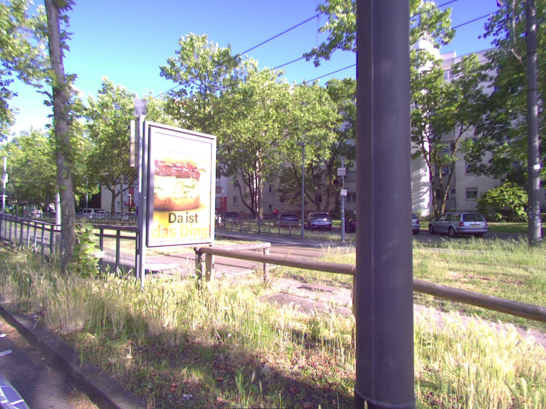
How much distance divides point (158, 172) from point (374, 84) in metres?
4.12

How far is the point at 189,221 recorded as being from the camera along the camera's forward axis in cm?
581

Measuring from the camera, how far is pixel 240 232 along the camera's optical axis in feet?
63.5

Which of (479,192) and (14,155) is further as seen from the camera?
(14,155)

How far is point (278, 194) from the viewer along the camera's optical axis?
2101 inches

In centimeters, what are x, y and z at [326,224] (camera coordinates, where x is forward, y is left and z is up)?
(2609, -406, -152)

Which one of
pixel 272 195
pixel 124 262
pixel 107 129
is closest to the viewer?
pixel 124 262

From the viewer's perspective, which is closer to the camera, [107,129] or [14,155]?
[107,129]

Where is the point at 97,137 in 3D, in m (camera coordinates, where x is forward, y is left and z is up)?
(29.96, 15.76, 5.85)

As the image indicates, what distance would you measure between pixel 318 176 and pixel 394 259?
3789 centimetres

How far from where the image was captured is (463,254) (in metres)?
10.1

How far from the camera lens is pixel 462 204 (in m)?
39.2

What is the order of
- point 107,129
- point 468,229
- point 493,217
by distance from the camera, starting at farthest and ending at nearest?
point 493,217, point 107,129, point 468,229

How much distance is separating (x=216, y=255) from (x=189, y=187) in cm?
507

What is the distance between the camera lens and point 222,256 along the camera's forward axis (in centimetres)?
1039

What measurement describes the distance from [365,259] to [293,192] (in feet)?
109

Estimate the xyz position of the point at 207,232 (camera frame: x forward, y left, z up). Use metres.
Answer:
(6.11, 1.19, -0.49)

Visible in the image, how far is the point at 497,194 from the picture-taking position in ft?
110

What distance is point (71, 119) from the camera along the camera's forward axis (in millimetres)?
5384

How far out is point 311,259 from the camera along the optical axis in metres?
9.87

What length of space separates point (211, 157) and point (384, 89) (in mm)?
4598

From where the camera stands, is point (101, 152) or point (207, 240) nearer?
point (207, 240)

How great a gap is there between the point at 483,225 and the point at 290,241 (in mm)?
11501
